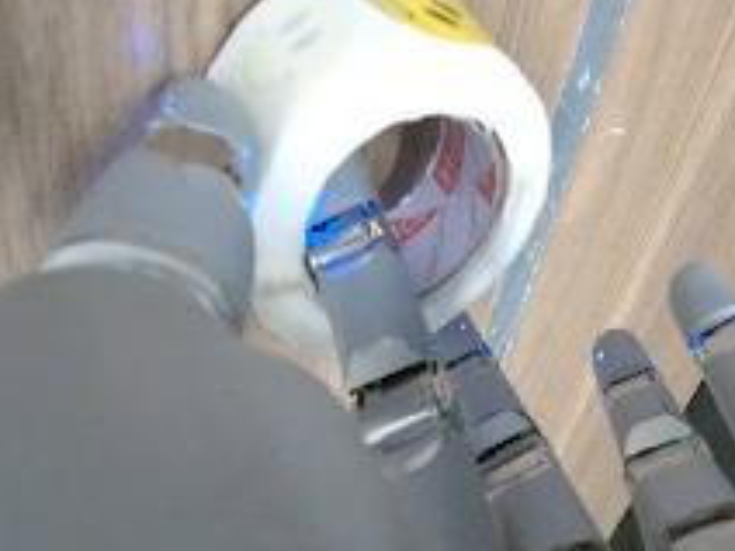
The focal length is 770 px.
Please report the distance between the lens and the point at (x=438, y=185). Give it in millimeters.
Its depth is about 165 mm.
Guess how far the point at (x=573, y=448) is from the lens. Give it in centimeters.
Close to 40.7 cm.
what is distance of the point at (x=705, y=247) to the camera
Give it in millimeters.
Maybe 361 mm.
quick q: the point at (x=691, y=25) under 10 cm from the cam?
no
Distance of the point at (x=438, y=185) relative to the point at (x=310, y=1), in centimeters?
approx 4.3 cm
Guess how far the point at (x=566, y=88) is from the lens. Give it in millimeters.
About 219 mm from the camera.
